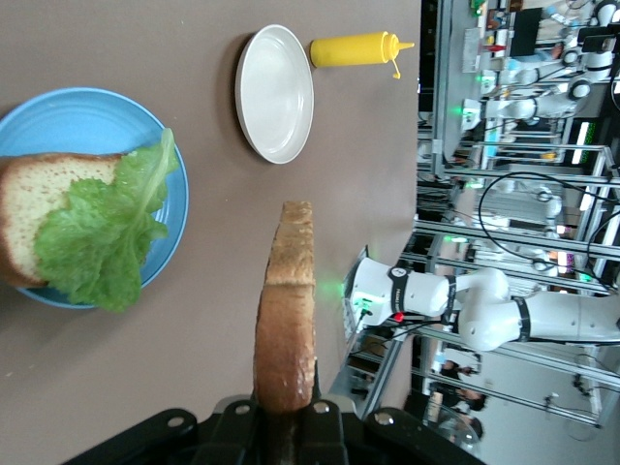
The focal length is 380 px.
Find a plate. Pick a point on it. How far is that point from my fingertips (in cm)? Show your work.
Where the fingertips would meet: pixel (289, 378), depth ≈ 16.4 cm
Plate: pixel (274, 92), depth ≈ 59.3 cm
Forward = object depth - fingertip depth = 59.3 - 16.4 = 42.9 cm
Right of the fingertips ≈ -5.1 cm
Down from the fingertips ≈ -29.1 cm
Distance = sqrt(forward^2 + right^2 + down^2) = sqrt(42.9^2 + (-5.1)^2 + (-29.1)^2) = 52.1 cm
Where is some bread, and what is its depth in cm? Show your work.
Location: (285, 322)
Edges: (259, 308), (313, 308)
Size in the image = 313 - 259 = 54 px
Real size ≈ 1.8 cm
Depth = focal length * real size / size in the image = 380 * 1.8 / 54 = 12.7 cm
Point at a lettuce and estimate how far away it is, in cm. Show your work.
Location: (93, 241)
Edges: (71, 301), (141, 147)
Size in the image = sqrt((141 - 71)^2 + (301 - 147)^2) = 169 px
Real size ≈ 15.4 cm
Depth = focal length * real size / size in the image = 380 * 15.4 / 169 = 34.6 cm
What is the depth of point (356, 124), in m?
0.941
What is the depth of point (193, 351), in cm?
52.4
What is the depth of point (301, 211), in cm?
18.2
